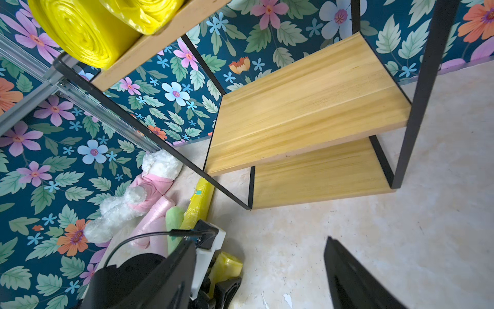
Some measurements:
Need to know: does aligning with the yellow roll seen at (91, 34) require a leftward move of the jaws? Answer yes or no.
yes
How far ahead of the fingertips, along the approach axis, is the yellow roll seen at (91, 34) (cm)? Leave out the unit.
9.7
